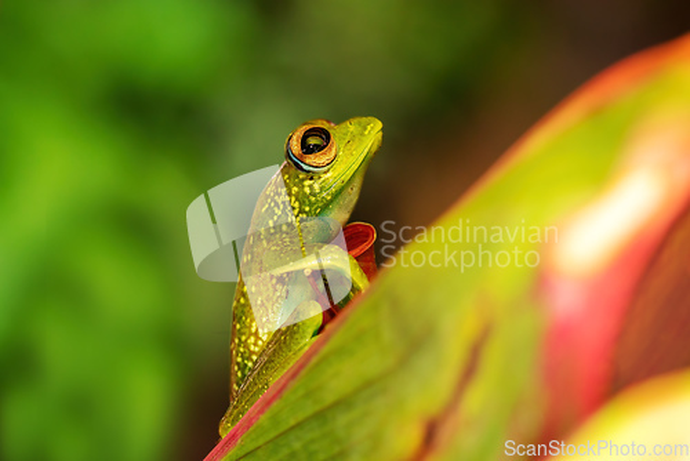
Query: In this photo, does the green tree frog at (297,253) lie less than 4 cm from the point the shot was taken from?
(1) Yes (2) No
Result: (2) No
